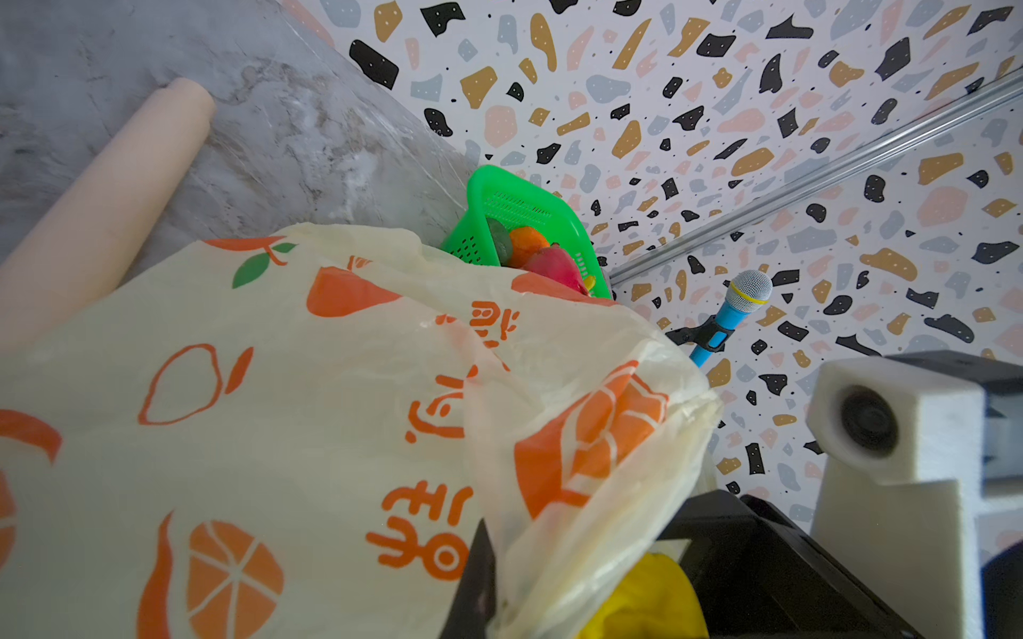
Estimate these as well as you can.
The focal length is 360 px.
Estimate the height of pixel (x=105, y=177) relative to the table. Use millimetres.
Measured up from the table, pixel (x=105, y=177) is at 28 mm.

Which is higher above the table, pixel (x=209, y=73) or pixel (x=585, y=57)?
The one that's higher is pixel (x=585, y=57).

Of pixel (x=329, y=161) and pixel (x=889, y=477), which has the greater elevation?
The one that's higher is pixel (x=889, y=477).

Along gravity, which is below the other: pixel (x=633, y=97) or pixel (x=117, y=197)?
Of pixel (x=633, y=97) and pixel (x=117, y=197), pixel (x=117, y=197) is lower.

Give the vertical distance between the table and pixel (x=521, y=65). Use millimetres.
Pixel (x=521, y=65) is 128 mm above the table.

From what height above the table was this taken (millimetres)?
The camera is 276 mm above the table.

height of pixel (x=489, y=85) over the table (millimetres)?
Relative to the table, the height of pixel (x=489, y=85) is 83 mm.

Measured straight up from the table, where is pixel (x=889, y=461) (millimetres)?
Measured up from the table, pixel (x=889, y=461) is at 288 mm.

